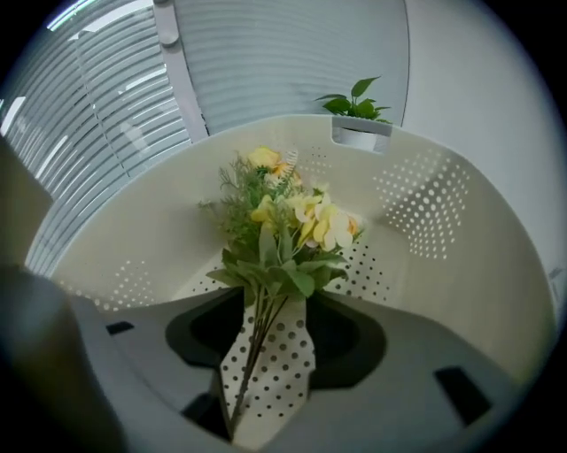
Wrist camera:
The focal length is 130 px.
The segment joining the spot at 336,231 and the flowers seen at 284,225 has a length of 0.045 m.
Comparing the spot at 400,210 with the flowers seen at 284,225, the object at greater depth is the spot at 400,210.
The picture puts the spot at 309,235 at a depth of 0.112 m.
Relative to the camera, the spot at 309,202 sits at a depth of 0.112 m.
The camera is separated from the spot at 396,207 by 0.144 m.
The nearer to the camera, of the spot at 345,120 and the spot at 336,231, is the spot at 336,231.
